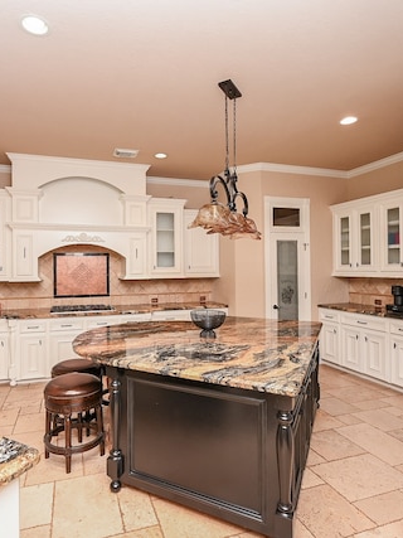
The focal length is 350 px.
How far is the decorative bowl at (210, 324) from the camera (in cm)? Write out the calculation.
Endpoints: (190, 317), (226, 317)
Real size ~ 28.3 cm
Size in pixels = 226 - 190 = 36 px
Depth = focal length * real size / size in pixels = 350 * 28.3 / 36 = 275.1 cm
